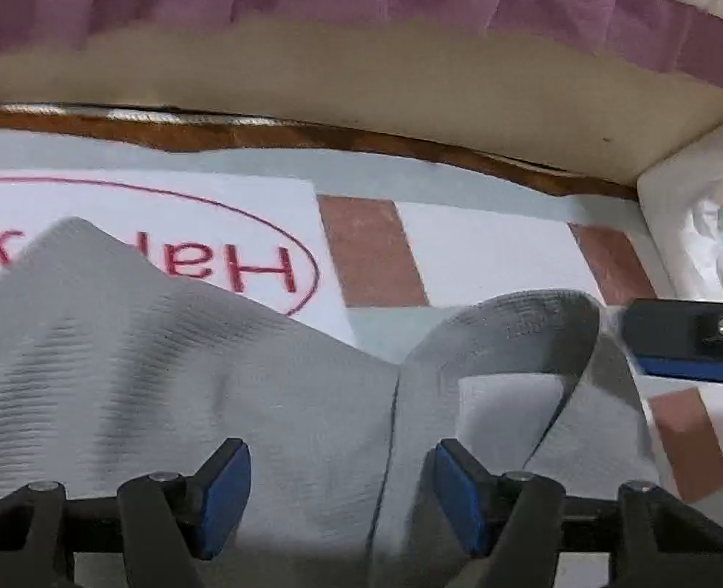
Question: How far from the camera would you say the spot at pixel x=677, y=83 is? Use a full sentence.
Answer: The spot at pixel x=677, y=83 lies at roughly 13.4 inches from the camera.

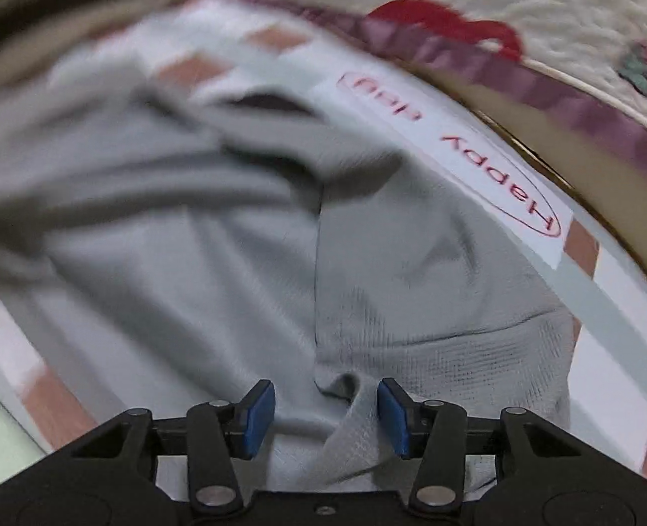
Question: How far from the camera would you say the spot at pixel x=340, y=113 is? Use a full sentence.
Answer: The spot at pixel x=340, y=113 lies at roughly 10.7 inches from the camera.

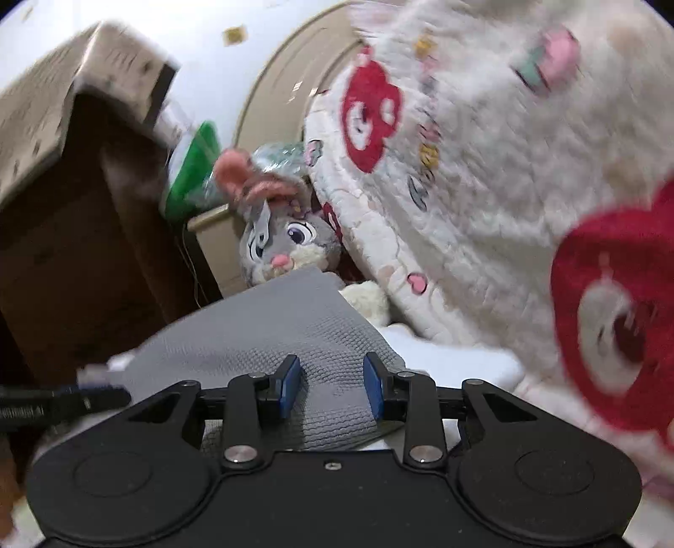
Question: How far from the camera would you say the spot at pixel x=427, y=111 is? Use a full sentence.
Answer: The spot at pixel x=427, y=111 lies at roughly 12.9 inches from the camera.

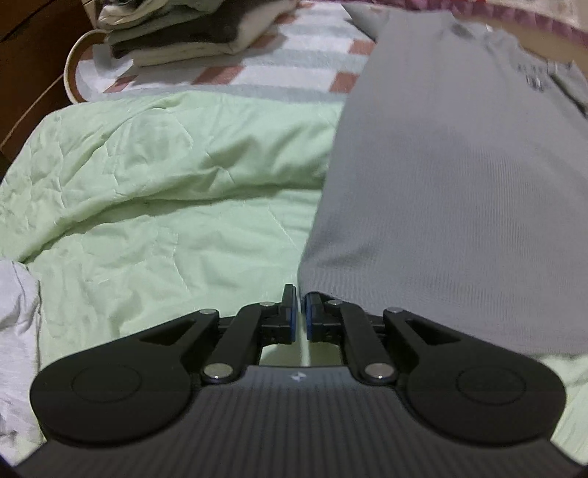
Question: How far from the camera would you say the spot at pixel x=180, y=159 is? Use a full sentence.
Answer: The spot at pixel x=180, y=159 lies at roughly 8.9 inches from the camera.

